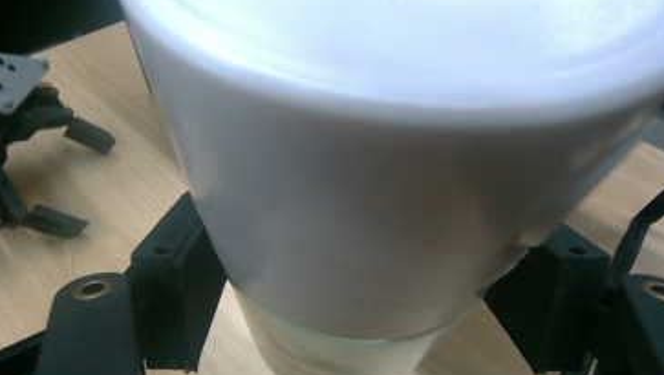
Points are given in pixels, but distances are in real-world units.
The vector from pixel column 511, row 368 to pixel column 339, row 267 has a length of 10.0 inches.
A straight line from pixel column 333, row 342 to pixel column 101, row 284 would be 1.7 inches long.
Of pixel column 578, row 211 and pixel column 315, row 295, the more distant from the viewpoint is pixel column 578, row 211.
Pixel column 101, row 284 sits 2.5 inches from the camera.
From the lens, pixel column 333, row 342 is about 3.1 inches away.
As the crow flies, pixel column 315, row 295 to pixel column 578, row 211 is 14.1 inches.
